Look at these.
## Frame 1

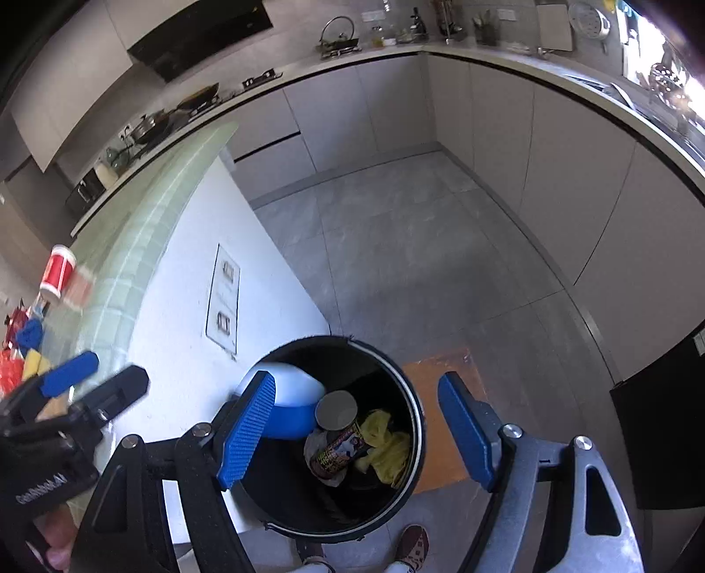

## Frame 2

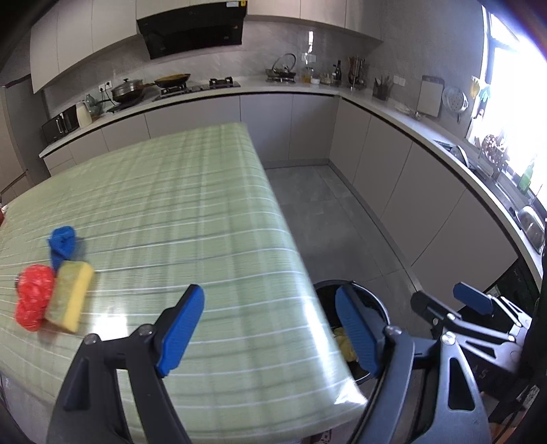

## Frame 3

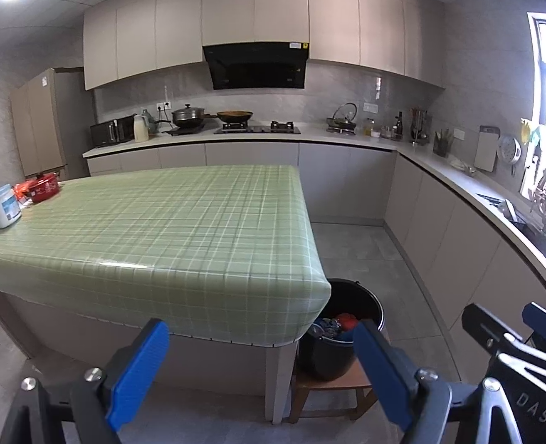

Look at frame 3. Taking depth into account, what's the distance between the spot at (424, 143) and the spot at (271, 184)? Approximately 224.8 centimeters.
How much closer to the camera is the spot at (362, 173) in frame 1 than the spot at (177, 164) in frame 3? 40.8 centimeters.
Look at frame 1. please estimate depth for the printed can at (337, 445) Approximately 33.7 centimeters.
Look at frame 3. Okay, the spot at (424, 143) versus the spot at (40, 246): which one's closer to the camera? The spot at (40, 246).
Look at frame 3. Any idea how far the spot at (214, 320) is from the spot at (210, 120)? Approximately 228.0 centimeters.
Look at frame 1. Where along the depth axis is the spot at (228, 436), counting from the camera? Approximately 7.1 centimeters.
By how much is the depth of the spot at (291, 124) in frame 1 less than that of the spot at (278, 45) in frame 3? 45.5 centimeters.
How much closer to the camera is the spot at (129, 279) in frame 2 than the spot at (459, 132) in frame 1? 100.0 centimeters.
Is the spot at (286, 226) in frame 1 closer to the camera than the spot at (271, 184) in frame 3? No.
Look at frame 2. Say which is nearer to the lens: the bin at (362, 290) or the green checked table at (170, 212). The green checked table.
